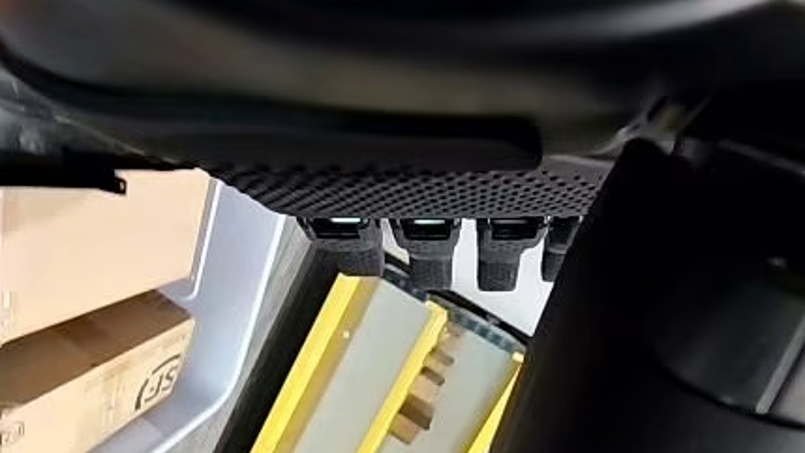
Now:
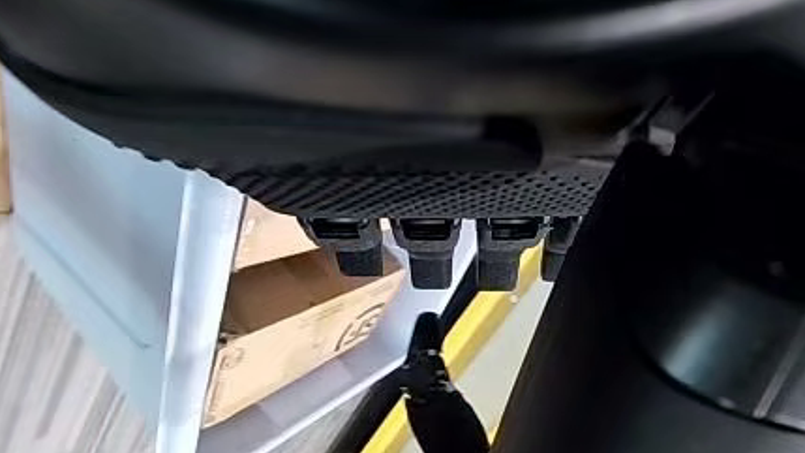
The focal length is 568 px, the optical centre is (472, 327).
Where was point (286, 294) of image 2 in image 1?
[62, 359]
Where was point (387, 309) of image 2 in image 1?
[187, 359]
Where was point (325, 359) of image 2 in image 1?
[126, 421]
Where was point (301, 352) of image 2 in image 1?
[94, 416]
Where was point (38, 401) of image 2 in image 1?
out of view
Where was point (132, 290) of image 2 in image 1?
out of view
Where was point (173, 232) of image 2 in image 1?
out of view
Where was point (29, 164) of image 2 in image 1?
out of view
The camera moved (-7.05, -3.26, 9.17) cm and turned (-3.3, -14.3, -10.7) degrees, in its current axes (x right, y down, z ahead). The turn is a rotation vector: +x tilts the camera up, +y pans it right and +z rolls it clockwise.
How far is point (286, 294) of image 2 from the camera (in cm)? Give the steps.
In image 1: (62, 359)
Lens distortion: small
With the camera's turn undone = (62, 359) rotated by (3.3, 14.3, 10.7) degrees = (251, 269)
Parallax in x = 251 - 286 = -35 px
Pixels from centre = 251 - 472 = -221 px
Depth = (focal length * move right - pixels from centre * move ahead) / parallax = (568 * (-7.05) - (-221) * 9.17) / (-35) = (-4004.4 - (-2026.57)) / (-35) = -1977.83 / (-35) = 56.5 cm
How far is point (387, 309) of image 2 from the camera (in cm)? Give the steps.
In image 1: (187, 359)
Lens distortion: small
With the camera's turn undone = (187, 359) rotated by (3.3, 14.3, 10.7) degrees = (349, 289)
Parallax in x = 349 - 387 = -38 px
Pixels from centre = 349 - 472 = -123 px
Depth = (focal length * move right - pixels from centre * move ahead) / parallax = (568 * (-7.05) - (-123) * 9.17) / (-38) = (-4004.4 - (-1127.91)) / (-38) = -2876.49 / (-38) = 75.7 cm
